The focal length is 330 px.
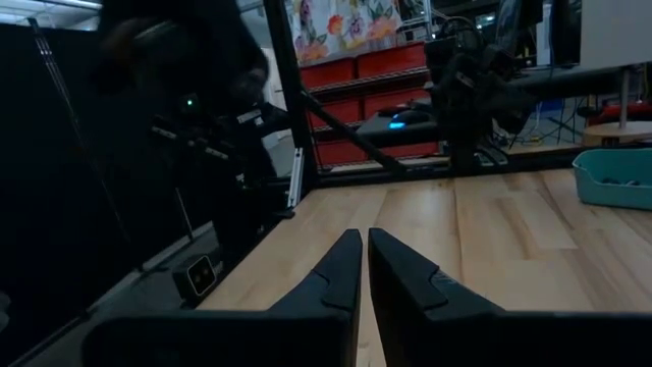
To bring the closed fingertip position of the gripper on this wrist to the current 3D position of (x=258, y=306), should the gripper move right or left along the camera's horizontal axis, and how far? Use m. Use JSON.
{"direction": "left", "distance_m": 0.099}

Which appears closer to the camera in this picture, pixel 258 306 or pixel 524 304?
pixel 524 304

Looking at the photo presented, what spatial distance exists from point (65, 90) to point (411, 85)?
7.727 ft

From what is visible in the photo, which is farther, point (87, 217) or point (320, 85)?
point (320, 85)

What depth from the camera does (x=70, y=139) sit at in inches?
81.69

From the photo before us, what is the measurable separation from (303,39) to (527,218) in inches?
96.78

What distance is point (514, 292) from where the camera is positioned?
0.350m

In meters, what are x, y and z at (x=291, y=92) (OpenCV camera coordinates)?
(-0.085, -0.214, 0.764)

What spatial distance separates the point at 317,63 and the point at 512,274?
2.564m

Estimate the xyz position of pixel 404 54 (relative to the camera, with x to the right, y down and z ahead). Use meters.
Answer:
(0.570, -0.977, 2.471)

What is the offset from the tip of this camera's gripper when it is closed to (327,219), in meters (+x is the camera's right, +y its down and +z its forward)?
(-0.013, 0.047, 0.522)

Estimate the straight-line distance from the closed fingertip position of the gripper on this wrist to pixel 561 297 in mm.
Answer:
330

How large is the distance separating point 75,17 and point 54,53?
598 millimetres

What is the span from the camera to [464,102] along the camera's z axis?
55.5cm

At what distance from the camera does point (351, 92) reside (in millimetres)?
2696

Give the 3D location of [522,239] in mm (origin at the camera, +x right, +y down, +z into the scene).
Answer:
(261, 73, 445)

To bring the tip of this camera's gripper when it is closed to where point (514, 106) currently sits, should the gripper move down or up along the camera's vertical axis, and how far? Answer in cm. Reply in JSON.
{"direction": "up", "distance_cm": 13.6}

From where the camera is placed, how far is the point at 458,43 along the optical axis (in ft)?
1.852

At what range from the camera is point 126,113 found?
2459mm

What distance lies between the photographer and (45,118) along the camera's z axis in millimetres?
1961

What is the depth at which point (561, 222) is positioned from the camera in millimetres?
462

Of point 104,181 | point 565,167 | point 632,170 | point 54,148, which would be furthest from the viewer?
point 104,181

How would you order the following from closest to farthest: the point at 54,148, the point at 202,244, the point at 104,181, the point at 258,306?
the point at 258,306 < the point at 54,148 < the point at 104,181 < the point at 202,244

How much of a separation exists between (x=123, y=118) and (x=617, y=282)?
2.828 metres

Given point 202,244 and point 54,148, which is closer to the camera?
point 54,148

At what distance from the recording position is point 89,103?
2.205 meters

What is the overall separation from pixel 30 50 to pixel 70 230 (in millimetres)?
1089
